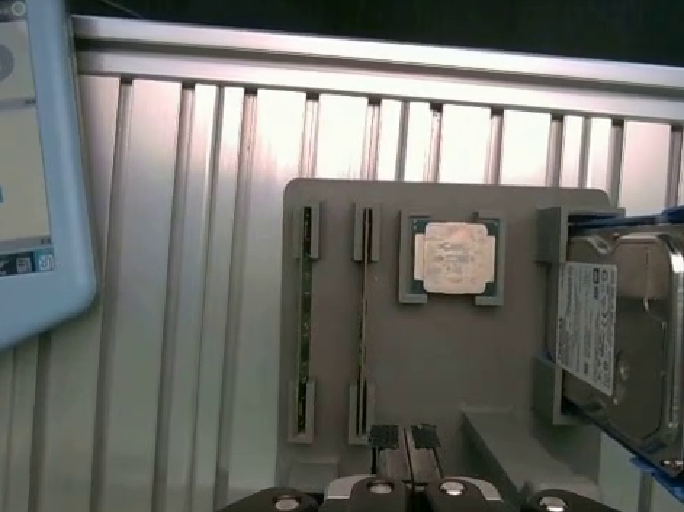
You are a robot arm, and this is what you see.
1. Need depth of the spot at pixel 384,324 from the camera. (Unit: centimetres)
35.9
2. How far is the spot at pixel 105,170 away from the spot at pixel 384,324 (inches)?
7.9
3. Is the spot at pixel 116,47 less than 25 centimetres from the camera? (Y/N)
N
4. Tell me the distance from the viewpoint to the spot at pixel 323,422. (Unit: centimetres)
36.0
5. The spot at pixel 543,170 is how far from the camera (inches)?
14.3
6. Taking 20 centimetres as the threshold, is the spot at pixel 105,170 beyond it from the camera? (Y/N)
Y
